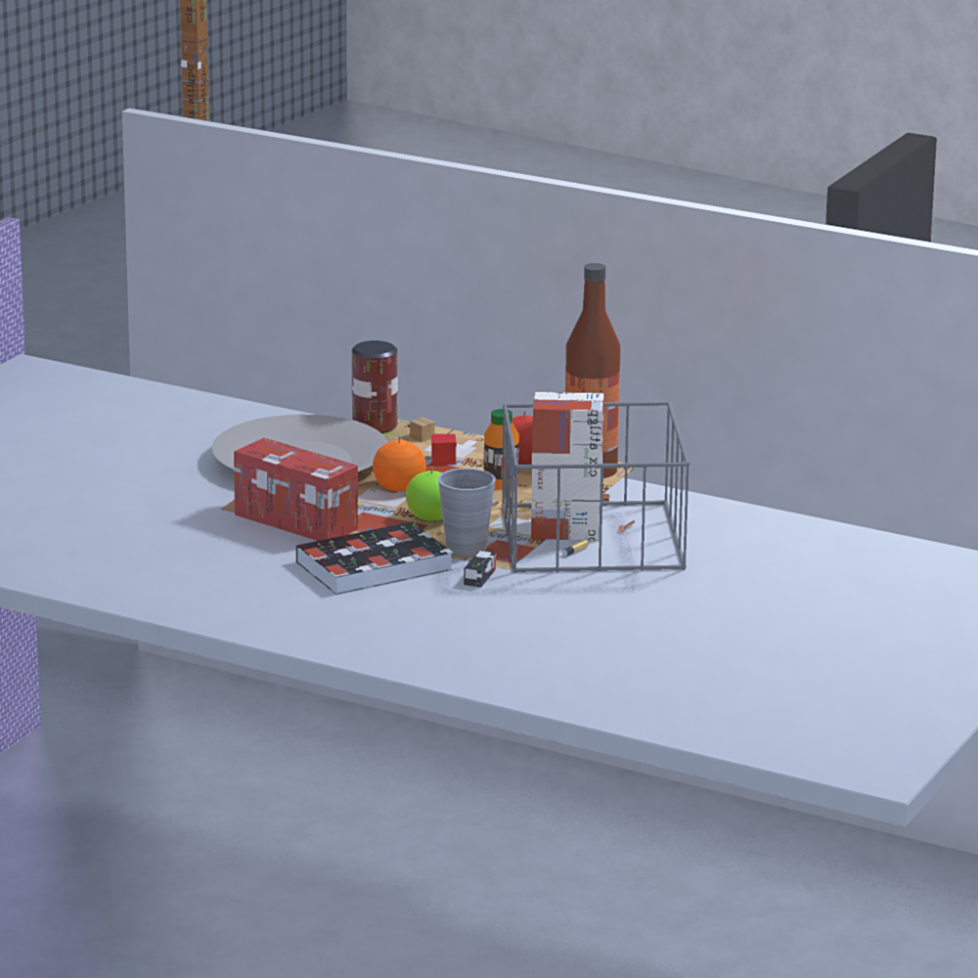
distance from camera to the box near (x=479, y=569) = 4.70 meters
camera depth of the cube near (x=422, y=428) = 5.16 meters
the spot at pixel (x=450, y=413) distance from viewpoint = 5.55 meters
